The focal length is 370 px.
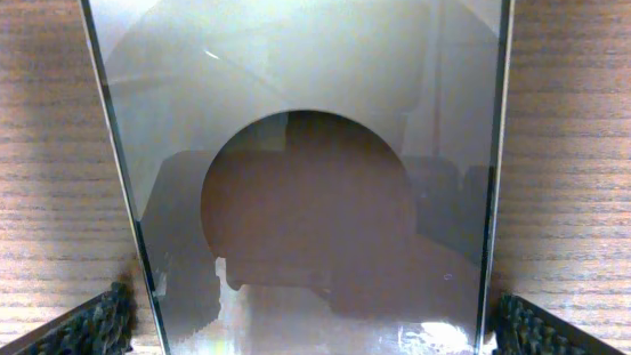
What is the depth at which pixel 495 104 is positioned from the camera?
70 millimetres

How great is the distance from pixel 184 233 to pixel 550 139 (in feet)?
0.276

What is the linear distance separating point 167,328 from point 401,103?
76 millimetres

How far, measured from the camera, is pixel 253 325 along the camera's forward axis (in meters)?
0.088

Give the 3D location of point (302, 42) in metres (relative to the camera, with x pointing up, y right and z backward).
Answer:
(0.025, -0.002, -0.068)

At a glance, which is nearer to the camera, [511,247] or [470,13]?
[470,13]

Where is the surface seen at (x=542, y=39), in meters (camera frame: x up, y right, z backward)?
(0.029, 0.047, -0.076)

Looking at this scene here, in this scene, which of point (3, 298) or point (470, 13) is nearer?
point (470, 13)

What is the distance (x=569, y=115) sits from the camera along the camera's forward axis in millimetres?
80

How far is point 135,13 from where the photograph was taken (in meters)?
0.069

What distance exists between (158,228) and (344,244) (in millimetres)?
41

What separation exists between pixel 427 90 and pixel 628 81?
46mm

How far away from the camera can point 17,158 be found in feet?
0.286

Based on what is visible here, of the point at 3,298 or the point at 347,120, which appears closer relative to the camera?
the point at 347,120

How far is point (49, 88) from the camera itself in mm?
82

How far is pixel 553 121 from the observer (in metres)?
0.080

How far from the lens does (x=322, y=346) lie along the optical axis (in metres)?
0.089

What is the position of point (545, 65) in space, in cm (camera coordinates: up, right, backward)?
(2.4, 4.9, -7.7)

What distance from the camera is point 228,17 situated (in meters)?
0.068

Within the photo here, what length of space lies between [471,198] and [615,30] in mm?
45

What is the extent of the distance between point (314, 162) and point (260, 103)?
0.016 metres
